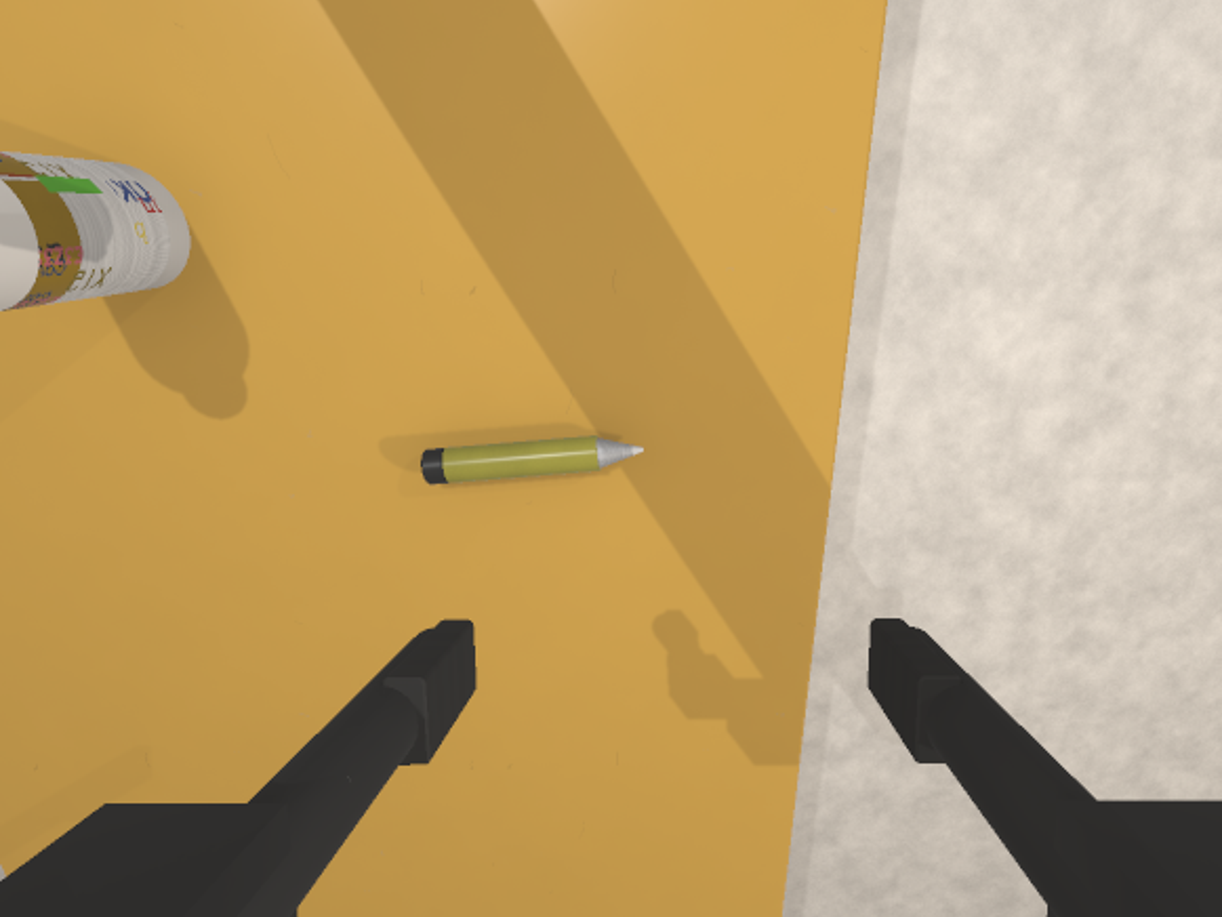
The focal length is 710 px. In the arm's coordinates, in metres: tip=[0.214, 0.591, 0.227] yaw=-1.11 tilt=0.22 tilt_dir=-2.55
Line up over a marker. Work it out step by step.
Marker: pixel (522, 459)
Where the gripper would land: (659, 420)
Error right in the image ~ -0.070 m
Error up in the image ~ -0.015 m
Image right, in the arm's axes = (cos(yaw), sin(yaw)) = (cos(-1.11), sin(-1.11)) = (0.445, -0.896)
Image up, in the arm's axes = (-sin(yaw), cos(yaw)) = (0.896, 0.445)
Move = error right * image right + error up * image up = -0.070 * (0.445, -0.896) + (-0.015) * (0.896, 0.445) = (-0.045, 0.056) m
New position = tip + move = (0.214, 0.591) + (-0.045, 0.056) = (0.169, 0.647) m
Length of the move = sqrt((-0.045)**2 + 0.056**2) = 0.072 m
Already lined up (within 0.02 m)? 0.072 >= 0.02, so no
